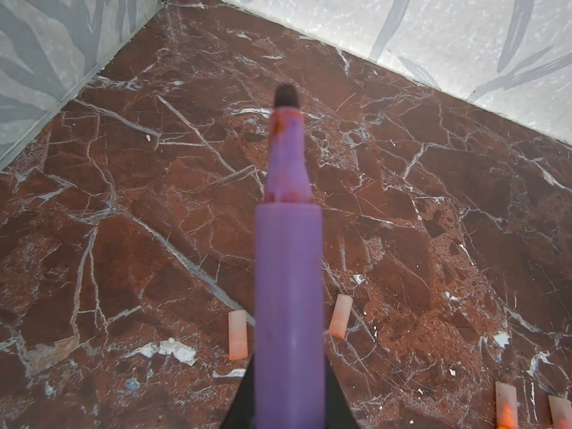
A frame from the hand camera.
Question: how far pixel (95, 269) from pixel (563, 62)
Measure in millimetres. Roughly is fine.
Answer: 695 mm or so.

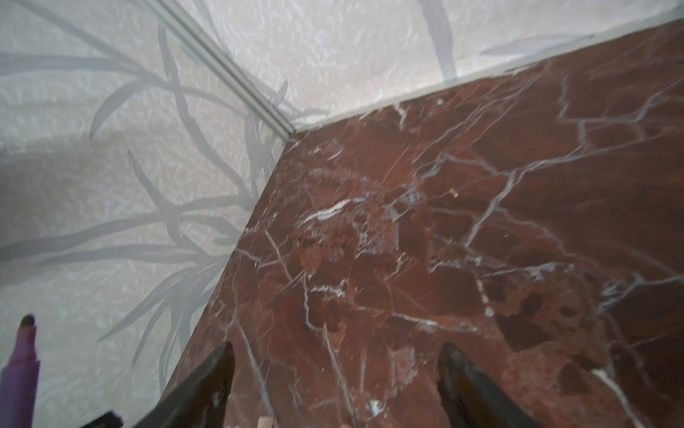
Question: how far pixel (160, 377) from pixel (324, 375)
Measure in millimetres. Roughly is fine.
Answer: 415 mm or so.

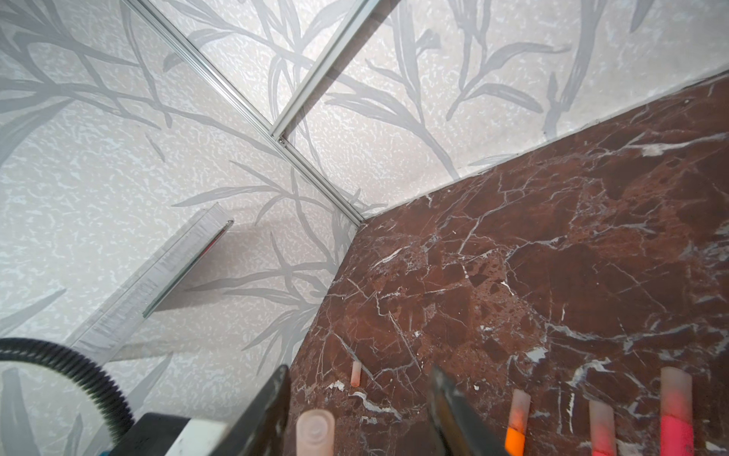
Question: how far pixel (628, 116) from pixel (142, 133)
Measure in millimetres. Roughly is fine.
Answer: 958 mm or so.

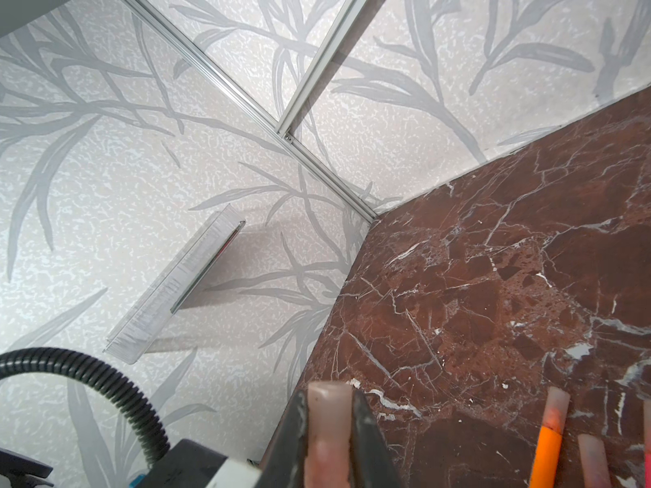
Question: how far pixel (228, 257) from pixel (277, 217)
Measure in millimetres. Roughly is fine.
Answer: 176 mm or so.

